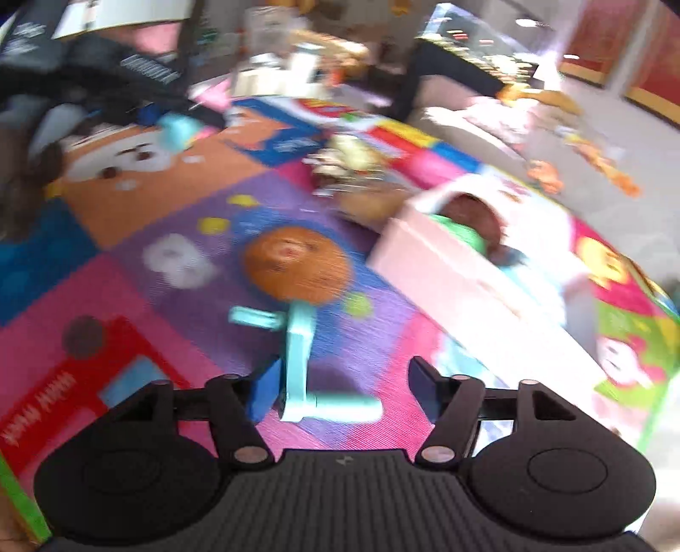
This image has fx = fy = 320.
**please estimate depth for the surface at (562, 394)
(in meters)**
0.193 m.

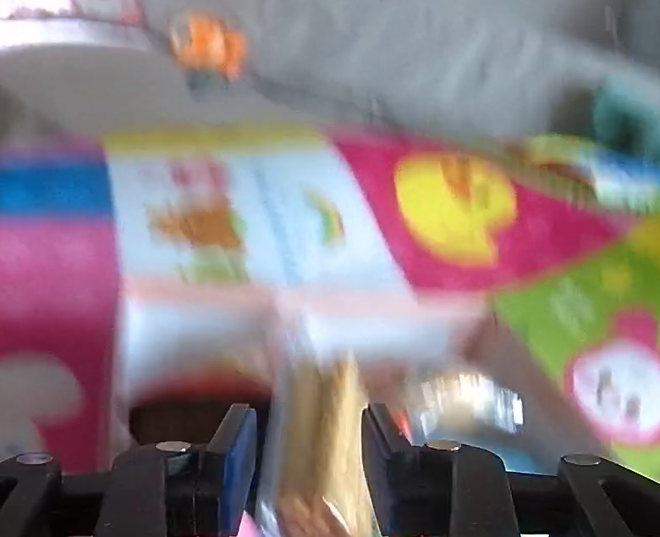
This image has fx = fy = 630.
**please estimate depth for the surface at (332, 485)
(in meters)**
0.192 m.

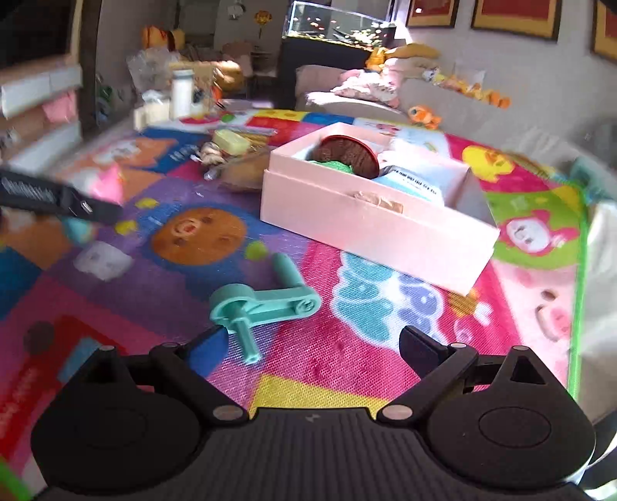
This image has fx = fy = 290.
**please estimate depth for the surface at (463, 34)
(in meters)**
1.274 m.

